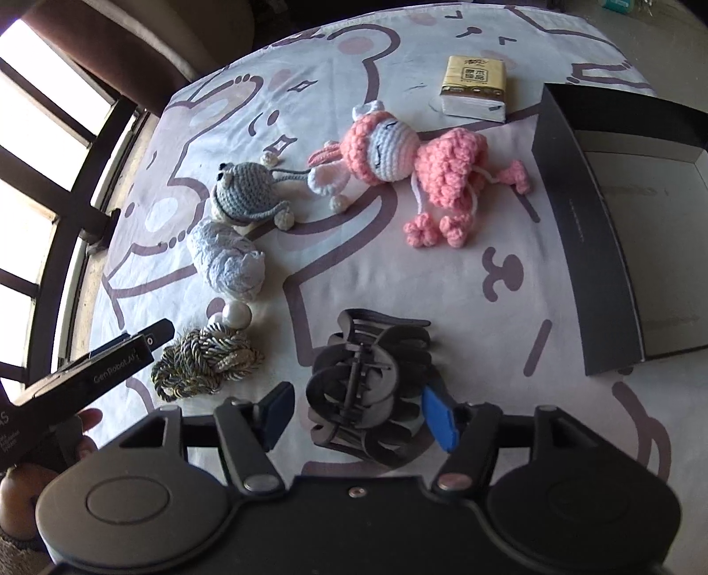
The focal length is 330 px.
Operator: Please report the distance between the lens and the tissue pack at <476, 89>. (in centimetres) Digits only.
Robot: 21.3
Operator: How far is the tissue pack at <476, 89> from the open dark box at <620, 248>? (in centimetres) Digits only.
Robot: 18.2
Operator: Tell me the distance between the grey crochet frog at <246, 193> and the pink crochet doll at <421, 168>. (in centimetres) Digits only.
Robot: 12.6
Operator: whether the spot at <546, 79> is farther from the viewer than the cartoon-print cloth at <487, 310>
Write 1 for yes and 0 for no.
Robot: 1
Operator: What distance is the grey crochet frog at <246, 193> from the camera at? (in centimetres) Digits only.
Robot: 22.3
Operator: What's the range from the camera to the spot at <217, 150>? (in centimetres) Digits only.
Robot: 32.0
